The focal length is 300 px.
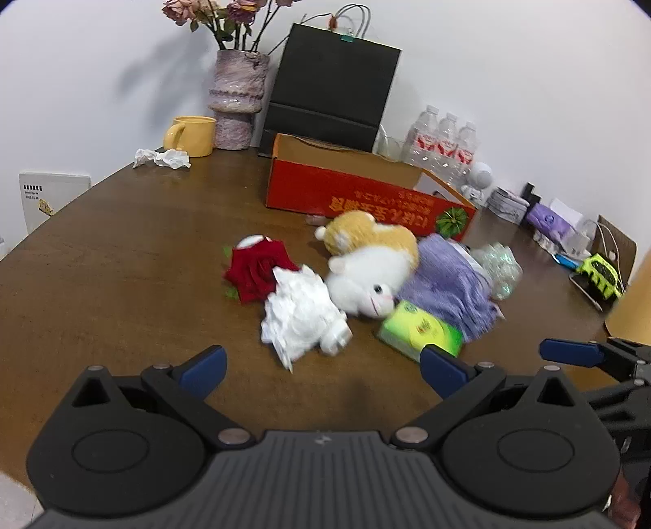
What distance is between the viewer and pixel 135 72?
0.583 m

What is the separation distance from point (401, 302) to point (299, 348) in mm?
128

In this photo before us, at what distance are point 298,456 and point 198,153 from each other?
0.627 metres

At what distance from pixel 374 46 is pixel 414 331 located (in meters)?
0.619

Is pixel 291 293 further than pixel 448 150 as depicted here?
No

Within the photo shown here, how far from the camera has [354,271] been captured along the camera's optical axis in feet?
0.802

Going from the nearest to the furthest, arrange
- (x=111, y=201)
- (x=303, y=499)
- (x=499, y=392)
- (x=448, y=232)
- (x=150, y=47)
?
(x=303, y=499), (x=499, y=392), (x=111, y=201), (x=448, y=232), (x=150, y=47)

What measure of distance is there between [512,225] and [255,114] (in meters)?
0.778

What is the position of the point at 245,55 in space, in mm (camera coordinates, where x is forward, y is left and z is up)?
(508, 166, 462)

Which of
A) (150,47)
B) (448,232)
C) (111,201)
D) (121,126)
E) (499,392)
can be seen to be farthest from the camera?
(121,126)

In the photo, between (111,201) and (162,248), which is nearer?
(162,248)

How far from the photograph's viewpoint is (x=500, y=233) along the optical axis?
64.3 centimetres

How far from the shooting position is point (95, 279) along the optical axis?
216mm

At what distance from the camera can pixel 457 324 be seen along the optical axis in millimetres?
260

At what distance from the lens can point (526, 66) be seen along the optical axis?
0.597m

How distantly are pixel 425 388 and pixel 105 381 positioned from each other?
0.210 m

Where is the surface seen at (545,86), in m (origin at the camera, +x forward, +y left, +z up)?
(0.623, -0.698, 0.586)

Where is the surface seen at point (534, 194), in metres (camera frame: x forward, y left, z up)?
(0.768, -0.667, 0.248)

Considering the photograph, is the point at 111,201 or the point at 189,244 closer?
the point at 189,244

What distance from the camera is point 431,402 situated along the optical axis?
20.1 cm

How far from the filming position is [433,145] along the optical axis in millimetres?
708

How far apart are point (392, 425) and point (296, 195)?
0.313 metres

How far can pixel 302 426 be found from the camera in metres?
0.166
